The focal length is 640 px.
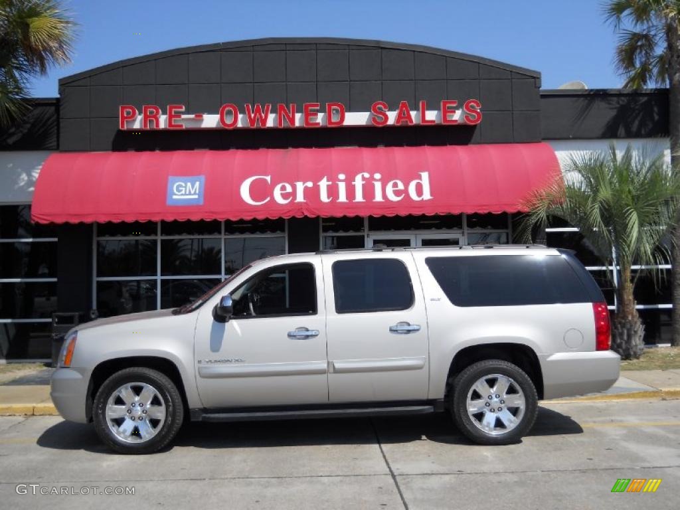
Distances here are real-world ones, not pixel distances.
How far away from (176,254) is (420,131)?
5.47m

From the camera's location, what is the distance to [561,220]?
1295cm

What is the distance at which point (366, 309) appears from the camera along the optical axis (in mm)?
6473

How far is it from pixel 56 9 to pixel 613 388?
11419 mm

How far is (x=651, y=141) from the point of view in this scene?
1300 cm

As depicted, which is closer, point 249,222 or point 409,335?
point 409,335

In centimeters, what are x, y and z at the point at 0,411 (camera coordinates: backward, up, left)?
(-846, -207, 448)

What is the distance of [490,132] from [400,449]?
8.17m

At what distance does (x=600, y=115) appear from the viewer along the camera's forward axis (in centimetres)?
1305

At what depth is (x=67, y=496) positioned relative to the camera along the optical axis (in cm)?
524

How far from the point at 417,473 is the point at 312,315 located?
5.90ft

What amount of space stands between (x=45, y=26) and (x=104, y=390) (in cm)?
796

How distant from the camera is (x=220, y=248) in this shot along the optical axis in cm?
1283

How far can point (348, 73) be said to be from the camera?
12.8m

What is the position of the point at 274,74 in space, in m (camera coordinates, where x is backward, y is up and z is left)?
(-12.80, 3.62, 1.31)

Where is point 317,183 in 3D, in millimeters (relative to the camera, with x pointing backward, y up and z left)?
(-11578, 1291, 414)

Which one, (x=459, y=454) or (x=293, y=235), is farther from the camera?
(x=293, y=235)

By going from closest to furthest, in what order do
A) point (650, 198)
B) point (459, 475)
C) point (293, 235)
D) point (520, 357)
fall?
1. point (459, 475)
2. point (520, 357)
3. point (650, 198)
4. point (293, 235)

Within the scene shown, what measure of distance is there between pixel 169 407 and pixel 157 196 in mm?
6018

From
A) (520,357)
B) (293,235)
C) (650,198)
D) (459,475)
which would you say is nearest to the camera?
(459,475)

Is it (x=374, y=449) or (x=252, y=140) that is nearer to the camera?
(x=374, y=449)

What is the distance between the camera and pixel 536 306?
654cm

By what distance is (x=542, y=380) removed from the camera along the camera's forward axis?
21.4 ft
